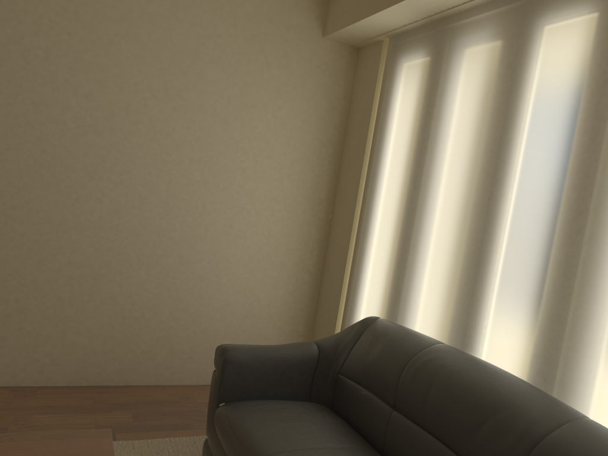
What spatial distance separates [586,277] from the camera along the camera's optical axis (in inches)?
78.8

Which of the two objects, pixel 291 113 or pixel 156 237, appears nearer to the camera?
pixel 156 237

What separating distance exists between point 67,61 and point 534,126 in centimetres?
265

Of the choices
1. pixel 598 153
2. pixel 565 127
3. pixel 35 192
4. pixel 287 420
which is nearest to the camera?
pixel 598 153

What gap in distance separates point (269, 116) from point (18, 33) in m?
1.60

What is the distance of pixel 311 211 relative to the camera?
3.95m

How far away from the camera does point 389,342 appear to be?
2511mm

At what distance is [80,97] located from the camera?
323 centimetres

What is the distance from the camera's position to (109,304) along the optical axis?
346cm

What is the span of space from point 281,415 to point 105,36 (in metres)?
2.47

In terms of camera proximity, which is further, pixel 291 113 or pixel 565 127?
pixel 291 113

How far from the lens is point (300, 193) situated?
12.8 ft

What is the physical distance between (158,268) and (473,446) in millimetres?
2372

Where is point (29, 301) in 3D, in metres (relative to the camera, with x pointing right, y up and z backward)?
(-1.70, -0.46, -3.27)

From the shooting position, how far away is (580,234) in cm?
205

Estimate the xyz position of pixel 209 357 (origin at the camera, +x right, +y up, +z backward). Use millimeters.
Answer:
(-676, -932, -3784)

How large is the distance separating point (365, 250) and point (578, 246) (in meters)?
1.58

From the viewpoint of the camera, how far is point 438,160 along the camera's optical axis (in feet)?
9.48

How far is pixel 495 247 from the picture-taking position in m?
2.44

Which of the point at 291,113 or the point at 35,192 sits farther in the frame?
the point at 291,113

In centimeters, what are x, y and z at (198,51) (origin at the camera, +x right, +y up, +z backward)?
(-69, 116, -347)

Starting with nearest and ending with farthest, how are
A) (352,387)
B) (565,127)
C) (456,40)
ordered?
(565,127)
(352,387)
(456,40)

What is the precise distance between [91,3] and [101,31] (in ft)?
0.54
